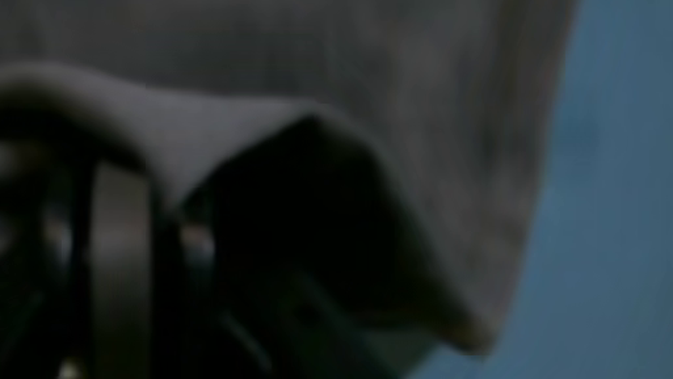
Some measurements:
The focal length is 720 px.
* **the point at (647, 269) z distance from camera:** 7.0 in
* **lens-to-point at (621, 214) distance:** 7.0 in
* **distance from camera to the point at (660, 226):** 7.0 in
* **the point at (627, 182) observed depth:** 7.0 in
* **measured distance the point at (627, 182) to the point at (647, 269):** 0.8 in
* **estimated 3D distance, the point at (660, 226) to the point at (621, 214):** 0.3 in
